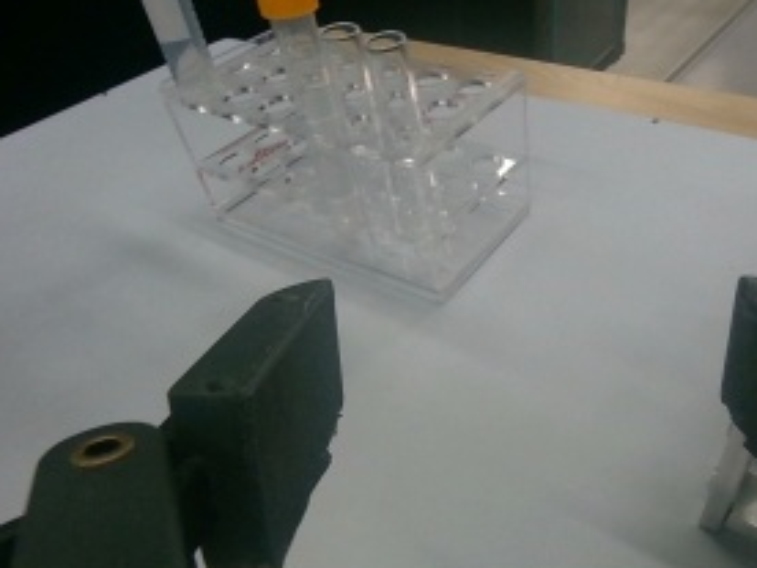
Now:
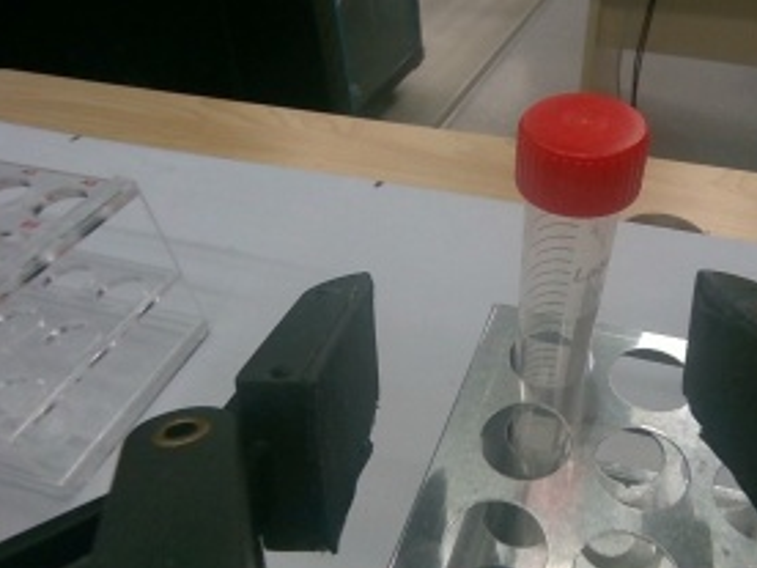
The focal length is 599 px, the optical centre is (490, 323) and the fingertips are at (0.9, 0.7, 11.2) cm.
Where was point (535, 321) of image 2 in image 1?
out of view
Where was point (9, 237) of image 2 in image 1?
[448, 104]
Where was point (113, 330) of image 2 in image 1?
[485, 188]
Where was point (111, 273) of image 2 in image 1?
[476, 153]
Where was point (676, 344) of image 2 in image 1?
out of view
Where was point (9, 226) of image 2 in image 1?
[445, 97]
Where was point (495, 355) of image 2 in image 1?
out of view
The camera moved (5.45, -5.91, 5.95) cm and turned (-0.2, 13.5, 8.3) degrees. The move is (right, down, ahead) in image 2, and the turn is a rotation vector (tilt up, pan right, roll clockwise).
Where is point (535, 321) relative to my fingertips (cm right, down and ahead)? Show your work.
Same point in image 1: out of view, so can't triangulate
Estimated depth ≈ 12.1 cm
Right of the camera = (x − centre x) × depth ÷ focal length = (535 − 490) × 12.1 ÷ 599 = 0.9 cm
Down from the camera = (y − centre y) × depth ÷ focal length = (321 − 323) × 12.1 ÷ 599 = 0.0 cm
Offset = (right, down, depth) − fingertips = (0.9, 0.0, 12.1) − (0.9, 0.7, 11.2) = (0.0, -0.7, 0.9) cm
Between the fingers? maybe
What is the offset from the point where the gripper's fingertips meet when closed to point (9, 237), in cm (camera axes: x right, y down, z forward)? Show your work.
Same point in image 1: (448, 104)
Lens distortion: small
Corrected for the turn = (448, 104) rotated by (0.2, -13.5, -8.3) degrees = (267, 109)
Disparity in x = 267 − 9 = 258 px
Pixels from centre = 267 − 490 = -223 px
Depth = (focal length × move right − pixels from centre × move ahead) ÷ disparity = (599 × 5.45 − (-223) × 5.95) ÷ 258 = (3264.55 − (-1326.85)) ÷ 258 = 4591.4 ÷ 258 = 17.8 cm
Right of the camera ≈ -14.5 cm
Down from the camera ≈ -2.6 cm
Offset = (right, down, depth) − fingertips = (-14.5, -2.6, 17.8) − (0.9, 0.7, 11.2) = (-15.4, -3.3, 6.6) cm
Between the fingers? no
